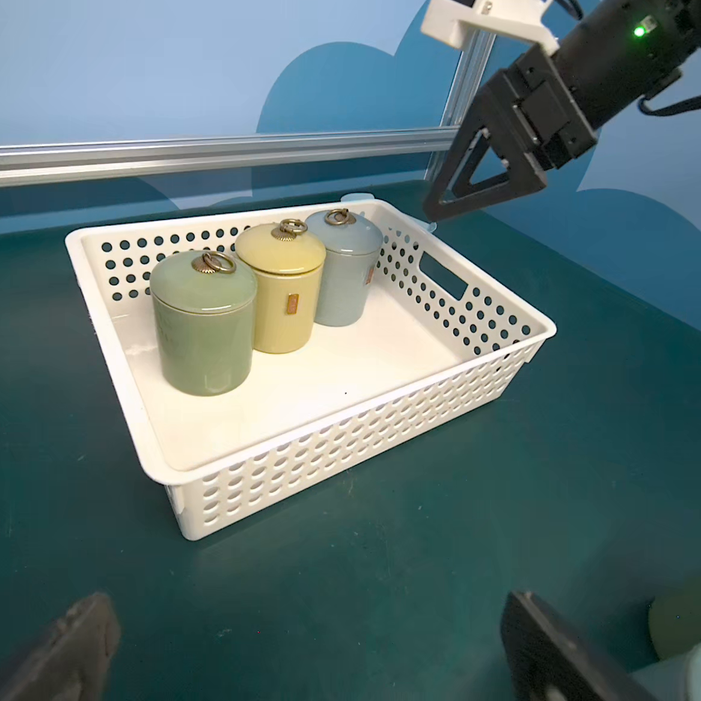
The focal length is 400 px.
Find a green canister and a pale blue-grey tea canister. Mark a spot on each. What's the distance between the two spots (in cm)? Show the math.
Green canister: pixel (204, 287), depth ~ 28.4 cm
Pale blue-grey tea canister: pixel (352, 237), depth ~ 36.6 cm
Difference across the image ~ 12.7 cm
Depth difference = 36.6 - 28.4 = 8.2 cm
Straight-line distance = sqrt(difference across the image**2 + depth difference**2) = sqrt(12.7**2 + 8.2**2) = 15.1 cm
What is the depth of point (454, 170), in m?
0.265
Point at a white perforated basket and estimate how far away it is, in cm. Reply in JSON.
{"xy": [384, 377], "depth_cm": 37.6}
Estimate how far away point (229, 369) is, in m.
0.320
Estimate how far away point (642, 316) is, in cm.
53.2
